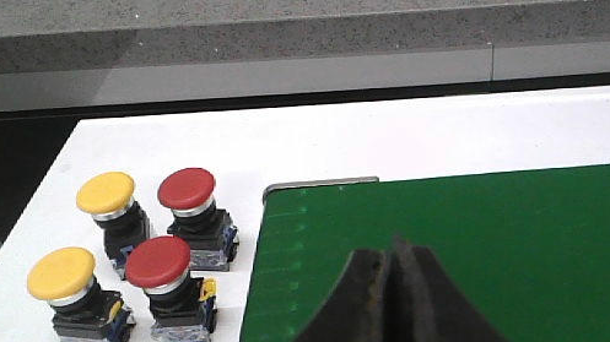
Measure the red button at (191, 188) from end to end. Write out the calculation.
Actual size ≈ 3.7 cm
Edges: (158, 188), (212, 188)
Size in pixels = 212 - 158 = 54 px
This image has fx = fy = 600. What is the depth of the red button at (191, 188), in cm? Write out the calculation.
Distance from the camera = focal length * actual size / size in pixels = 600 * 3.7 / 54 = 41.1 cm
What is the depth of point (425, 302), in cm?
9.0
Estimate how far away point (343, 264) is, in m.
0.36
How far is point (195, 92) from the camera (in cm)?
60.1
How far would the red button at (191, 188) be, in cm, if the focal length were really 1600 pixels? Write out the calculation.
Distance from the camera = focal length * actual size / size in pixels = 1600 * 3.7 / 54 = 109.6 cm
